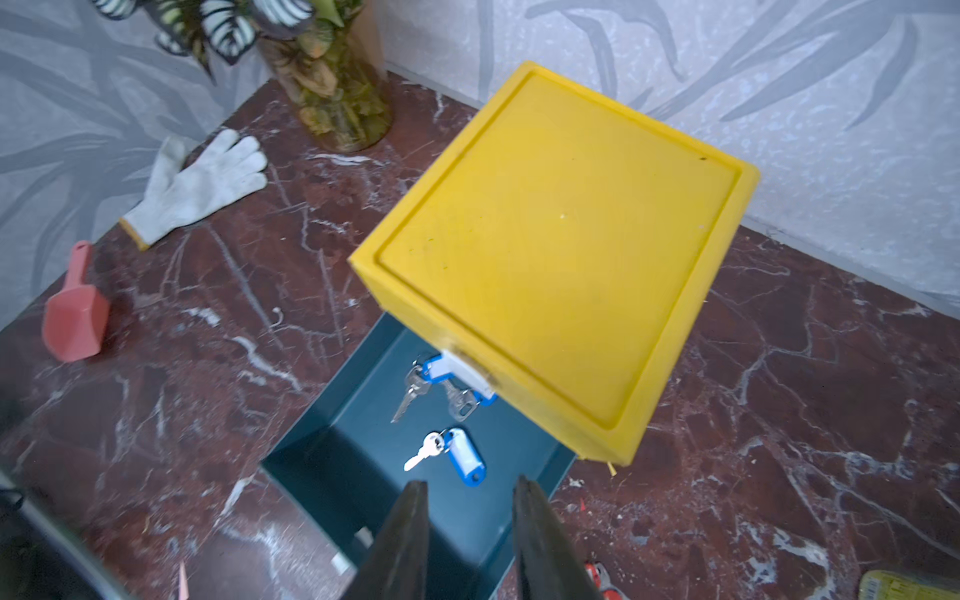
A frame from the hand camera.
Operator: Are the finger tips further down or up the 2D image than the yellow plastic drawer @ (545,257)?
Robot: The finger tips are further down in the 2D image.
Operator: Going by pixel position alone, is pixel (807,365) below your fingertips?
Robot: No.
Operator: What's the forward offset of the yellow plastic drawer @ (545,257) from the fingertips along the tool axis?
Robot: Looks like 134 mm.
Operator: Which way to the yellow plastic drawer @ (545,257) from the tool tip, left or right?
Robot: From what I can see, right.
